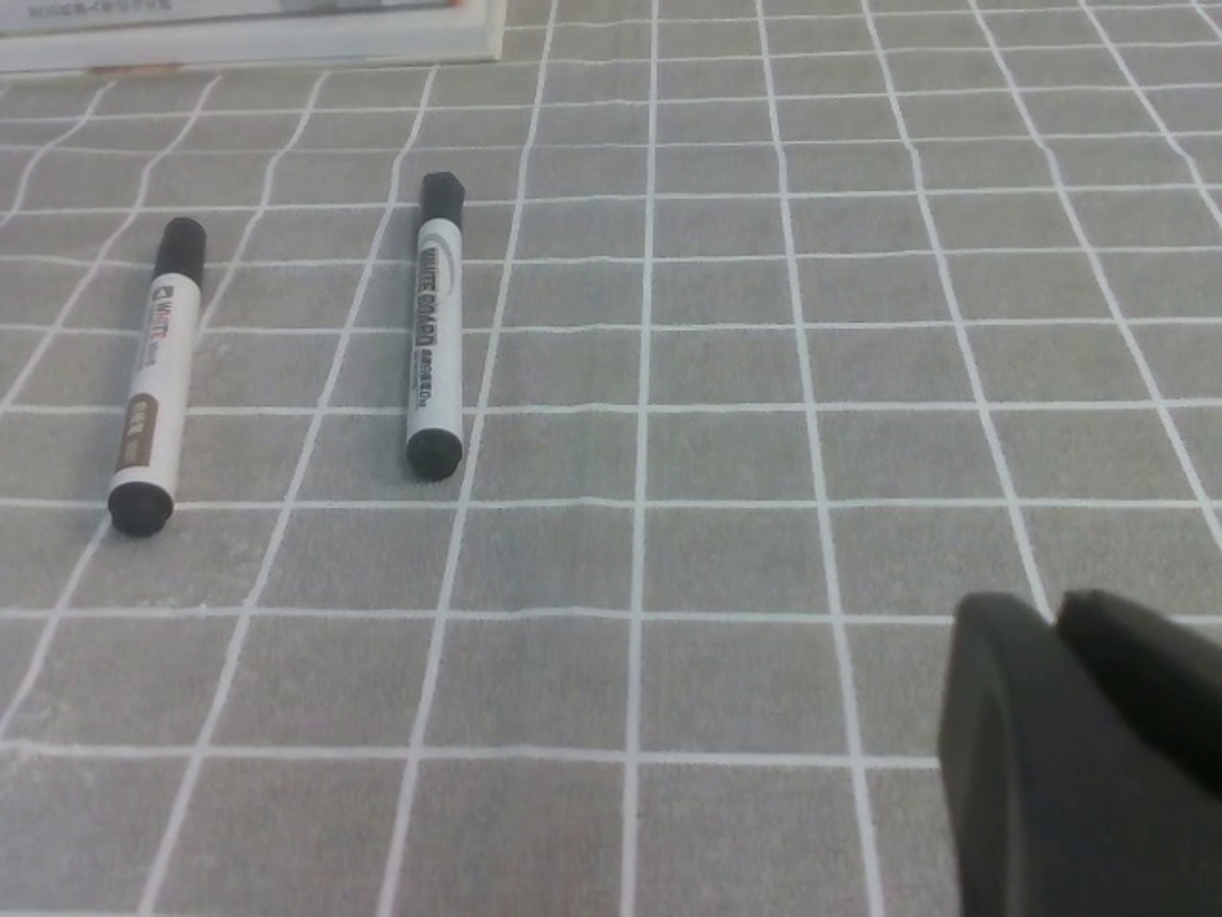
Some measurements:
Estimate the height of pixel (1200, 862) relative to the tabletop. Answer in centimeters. 14.6 cm
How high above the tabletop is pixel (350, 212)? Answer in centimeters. 0.0 cm
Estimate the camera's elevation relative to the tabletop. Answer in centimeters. 21.7 cm
